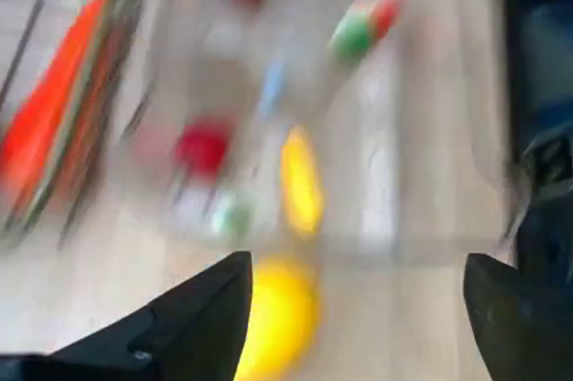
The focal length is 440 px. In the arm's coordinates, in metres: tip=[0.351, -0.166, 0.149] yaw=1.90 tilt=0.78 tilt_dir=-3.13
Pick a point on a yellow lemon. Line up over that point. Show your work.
Yellow lemon: pixel (277, 318)
Spot straight below the gripper: (259, 323)
Error right in the image ≈ 0.008 m
Error up in the image ≈ 0.002 m
Image right, in the arm's axes = (cos(yaw), sin(yaw)) = (cos(1.90), sin(1.90)) = (-0.323, 0.946)
Image up, in the arm's axes = (-sin(yaw), cos(yaw)) = (-0.946, -0.323)
Move = error right × image right + error up × image up = 0.008 × (-0.323, 0.946) + 0.002 × (-0.946, -0.323) = (-0.004, 0.007) m
New position = tip + move = (0.351, -0.166) + (-0.004, 0.007) = (0.347, -0.159) m
Length of the move = √((-0.004)² + 0.007²) = 0.008 m
Lined up before the move (within 0.02 m)? 0.008 < 0.02, so yes
